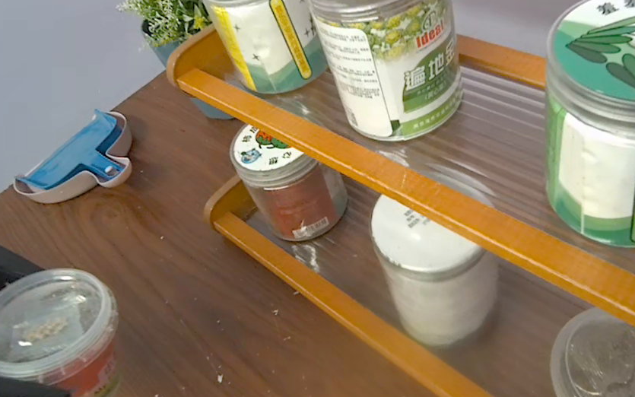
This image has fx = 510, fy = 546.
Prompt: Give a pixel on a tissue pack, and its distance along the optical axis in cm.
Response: I don't see the tissue pack anywhere in the frame.

Prompt: Say the depth of the surface at [258, 228].
Response: The depth is 54.1cm.

Prompt: Is a small tub in the frame? (Y/N)
Response: Y.

Prompt: Depth reading at the surface at [518, 184]?
Response: It's about 28.1cm away.

